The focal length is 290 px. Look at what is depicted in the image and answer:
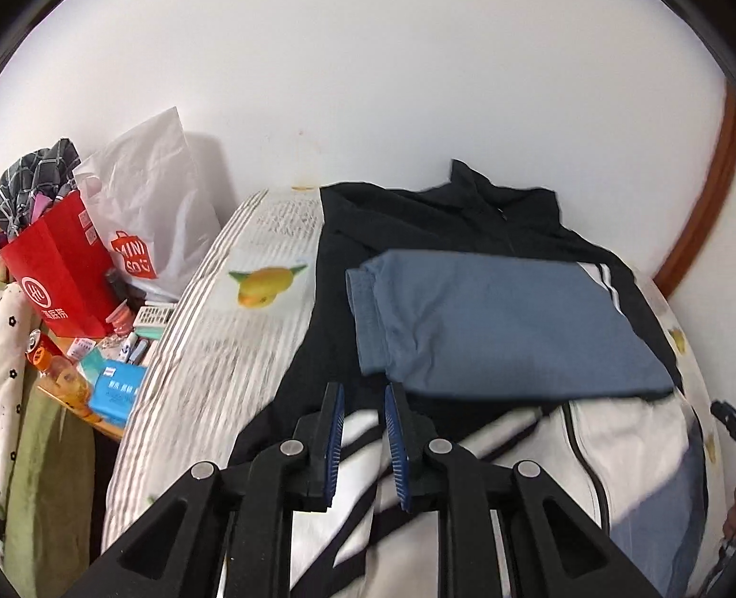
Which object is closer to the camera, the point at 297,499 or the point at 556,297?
the point at 297,499

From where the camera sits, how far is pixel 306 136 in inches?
14.64

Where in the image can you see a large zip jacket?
[414,224]

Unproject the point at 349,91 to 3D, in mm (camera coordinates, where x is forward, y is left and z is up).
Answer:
(324, 23, 282)

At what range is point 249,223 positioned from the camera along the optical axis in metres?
0.346

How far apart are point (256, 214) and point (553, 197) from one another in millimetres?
457

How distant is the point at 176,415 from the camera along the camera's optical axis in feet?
0.576

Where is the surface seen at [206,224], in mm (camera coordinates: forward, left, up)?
(409, 258, 124)

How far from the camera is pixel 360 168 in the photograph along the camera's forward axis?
1.337ft

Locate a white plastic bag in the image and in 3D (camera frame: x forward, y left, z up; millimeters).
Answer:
[148,187], at (298, 301, 161)

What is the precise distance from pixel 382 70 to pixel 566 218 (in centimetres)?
39.5

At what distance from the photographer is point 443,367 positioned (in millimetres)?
221

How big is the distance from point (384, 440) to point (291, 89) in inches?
16.73

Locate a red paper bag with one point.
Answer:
(58, 271)

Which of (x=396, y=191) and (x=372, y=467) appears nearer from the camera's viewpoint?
(x=372, y=467)

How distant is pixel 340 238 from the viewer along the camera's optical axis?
0.307 metres

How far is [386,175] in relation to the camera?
16.28 inches

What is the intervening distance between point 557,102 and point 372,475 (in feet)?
1.668

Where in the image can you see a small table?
(111, 429)

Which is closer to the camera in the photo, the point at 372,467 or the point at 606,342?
the point at 372,467

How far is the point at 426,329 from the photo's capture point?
0.780ft
